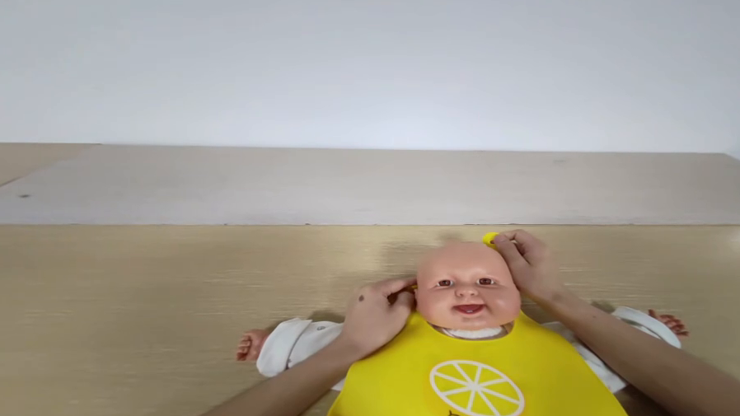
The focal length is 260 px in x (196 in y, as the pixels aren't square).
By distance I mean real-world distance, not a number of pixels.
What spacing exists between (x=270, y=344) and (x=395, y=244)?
244 mm

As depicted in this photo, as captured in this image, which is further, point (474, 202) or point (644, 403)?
point (474, 202)

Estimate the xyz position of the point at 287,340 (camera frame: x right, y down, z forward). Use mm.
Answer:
(-84, 181, 260)

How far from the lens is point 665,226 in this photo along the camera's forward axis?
0.398m

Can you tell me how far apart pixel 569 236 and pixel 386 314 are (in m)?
0.379

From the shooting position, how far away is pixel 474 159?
24.55 inches

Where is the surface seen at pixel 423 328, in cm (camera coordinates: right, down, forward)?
(5.6, 16.6, 24.3)

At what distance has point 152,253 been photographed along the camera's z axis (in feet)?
1.435

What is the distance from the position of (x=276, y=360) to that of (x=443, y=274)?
0.205 metres

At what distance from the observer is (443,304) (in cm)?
21.9

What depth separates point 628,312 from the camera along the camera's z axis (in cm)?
24.6

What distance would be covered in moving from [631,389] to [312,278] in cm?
41.4

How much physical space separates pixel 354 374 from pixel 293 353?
0.080 metres

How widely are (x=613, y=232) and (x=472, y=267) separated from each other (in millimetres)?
376

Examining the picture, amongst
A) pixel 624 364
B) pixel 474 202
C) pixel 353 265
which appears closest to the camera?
pixel 624 364

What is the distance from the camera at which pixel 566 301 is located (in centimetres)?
22.2

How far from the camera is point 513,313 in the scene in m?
0.209

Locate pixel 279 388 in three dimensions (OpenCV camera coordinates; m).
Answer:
(-0.077, 0.200, 0.206)

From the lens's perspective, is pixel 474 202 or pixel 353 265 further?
pixel 474 202

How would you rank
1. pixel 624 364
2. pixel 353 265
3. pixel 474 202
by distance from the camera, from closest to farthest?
1. pixel 624 364
2. pixel 353 265
3. pixel 474 202

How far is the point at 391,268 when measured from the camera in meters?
0.384

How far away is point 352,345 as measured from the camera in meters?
0.230
